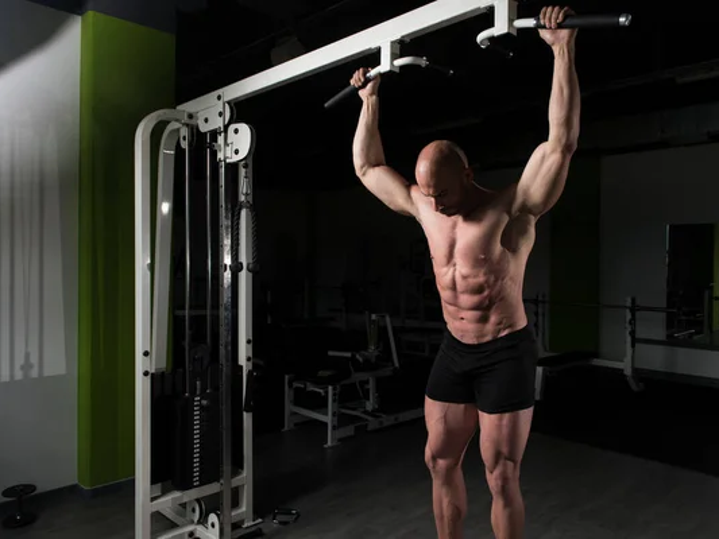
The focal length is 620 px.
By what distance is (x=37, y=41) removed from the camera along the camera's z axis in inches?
114

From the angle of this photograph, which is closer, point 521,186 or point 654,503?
point 521,186

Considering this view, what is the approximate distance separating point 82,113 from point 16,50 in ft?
1.21

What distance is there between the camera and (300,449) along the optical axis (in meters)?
3.78

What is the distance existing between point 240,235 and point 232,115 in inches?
18.8

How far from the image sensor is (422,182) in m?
1.60

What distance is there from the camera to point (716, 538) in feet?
8.33

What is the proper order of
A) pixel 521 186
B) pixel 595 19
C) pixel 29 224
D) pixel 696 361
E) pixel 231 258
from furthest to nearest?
pixel 696 361, pixel 29 224, pixel 231 258, pixel 521 186, pixel 595 19

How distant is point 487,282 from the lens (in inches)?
64.6

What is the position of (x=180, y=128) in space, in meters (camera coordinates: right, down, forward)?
(-0.73, -0.57, 2.55)

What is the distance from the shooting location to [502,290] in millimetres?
1653

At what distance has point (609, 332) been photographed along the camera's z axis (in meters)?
6.59

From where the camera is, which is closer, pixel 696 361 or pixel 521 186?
pixel 521 186

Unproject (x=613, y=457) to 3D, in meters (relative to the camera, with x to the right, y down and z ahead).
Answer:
(1.48, 1.10, 3.59)

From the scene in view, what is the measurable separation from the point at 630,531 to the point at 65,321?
2.70m

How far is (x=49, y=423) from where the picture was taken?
294 cm

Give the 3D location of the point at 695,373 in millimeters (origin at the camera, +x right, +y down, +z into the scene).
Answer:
(3272, 1018, 5975)

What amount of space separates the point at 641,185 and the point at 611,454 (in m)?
3.63

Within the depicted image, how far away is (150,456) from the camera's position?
2441 millimetres

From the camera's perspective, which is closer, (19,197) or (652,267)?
(19,197)

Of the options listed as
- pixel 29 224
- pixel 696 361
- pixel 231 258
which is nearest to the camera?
pixel 231 258

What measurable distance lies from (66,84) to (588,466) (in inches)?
131

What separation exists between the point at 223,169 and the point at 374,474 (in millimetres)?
1822
